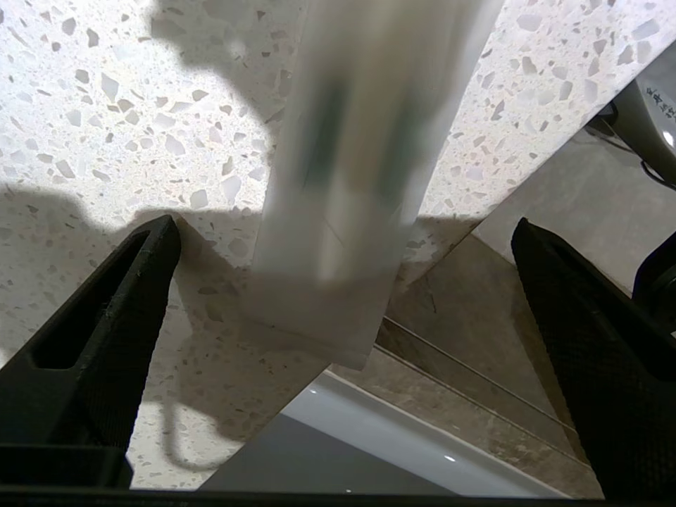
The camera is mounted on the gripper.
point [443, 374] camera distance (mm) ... 537
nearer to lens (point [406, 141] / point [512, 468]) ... point [406, 141]
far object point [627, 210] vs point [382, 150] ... point [627, 210]
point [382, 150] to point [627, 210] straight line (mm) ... 1079
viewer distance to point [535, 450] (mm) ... 580
